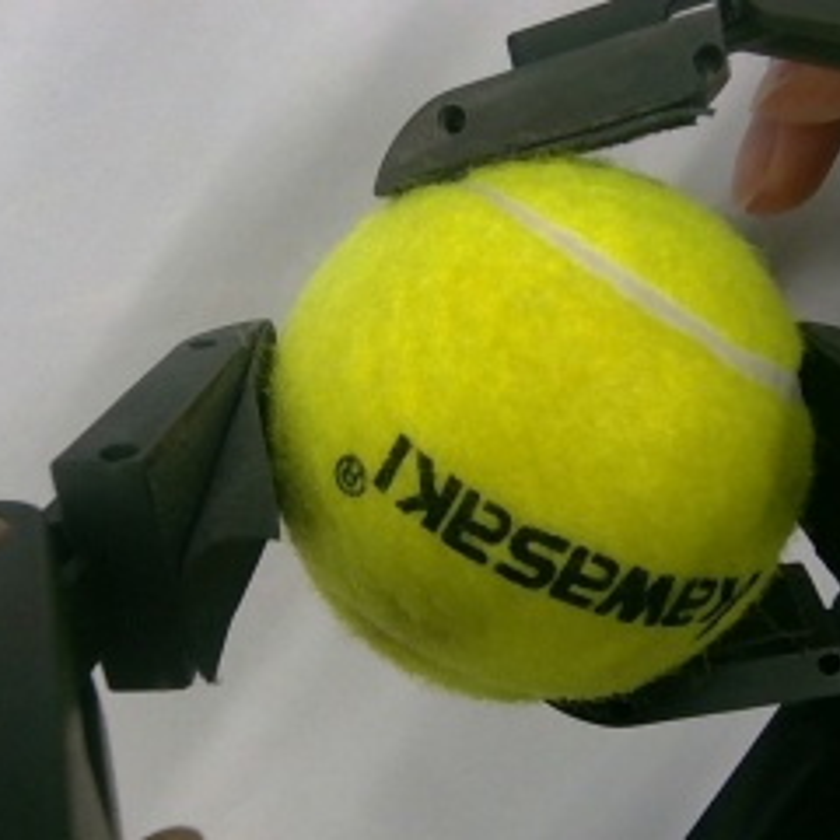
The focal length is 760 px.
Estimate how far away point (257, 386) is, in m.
0.090
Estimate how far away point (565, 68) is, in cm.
8.6
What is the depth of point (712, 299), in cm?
6.9
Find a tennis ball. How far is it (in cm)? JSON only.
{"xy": [540, 428], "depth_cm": 6.4}
